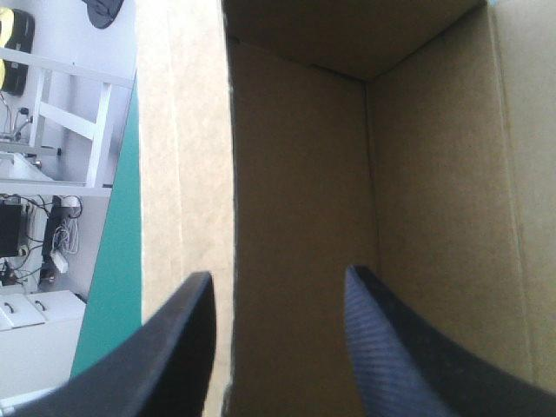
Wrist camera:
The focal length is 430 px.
<question>Can you tell how far the surface at 24,361 is from the camera? A rough figure will do.</question>
<answer>1.9m</answer>
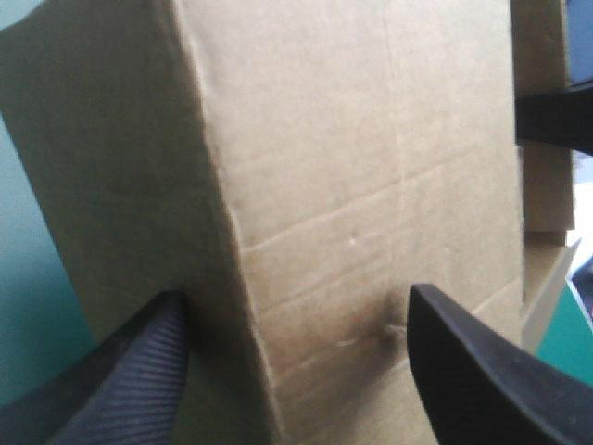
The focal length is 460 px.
<question>Can you tell how far the surface at 220,90 is from the camera? A rough figure will do.</question>
<answer>0.1m</answer>
